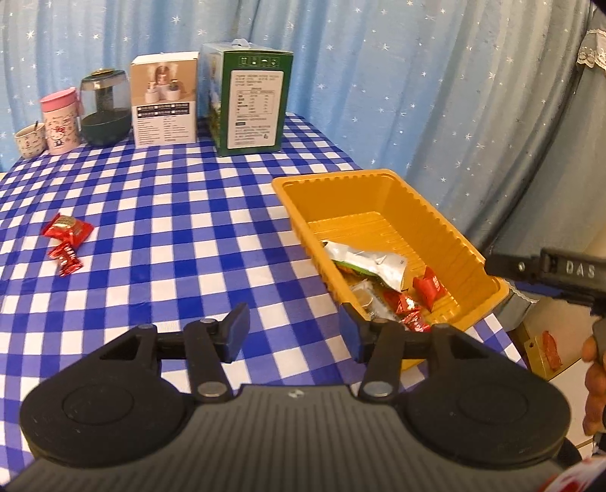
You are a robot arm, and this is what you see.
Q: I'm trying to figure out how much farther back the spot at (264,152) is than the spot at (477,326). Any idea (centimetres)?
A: The distance from the camera to the spot at (264,152) exceeds that to the spot at (477,326) by 23.1 centimeters.
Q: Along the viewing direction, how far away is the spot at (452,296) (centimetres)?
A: The distance between the lens and the spot at (452,296) is 33.3 centimeters.
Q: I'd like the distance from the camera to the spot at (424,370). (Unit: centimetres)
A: The distance between the lens and the spot at (424,370) is 25.4 centimeters.
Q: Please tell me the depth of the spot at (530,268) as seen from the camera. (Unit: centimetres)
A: By my estimate, the spot at (530,268) is 14.9 centimeters from the camera.
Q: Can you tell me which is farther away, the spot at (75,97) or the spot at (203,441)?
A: Measured from the camera, the farther of the spot at (75,97) and the spot at (203,441) is the spot at (75,97).
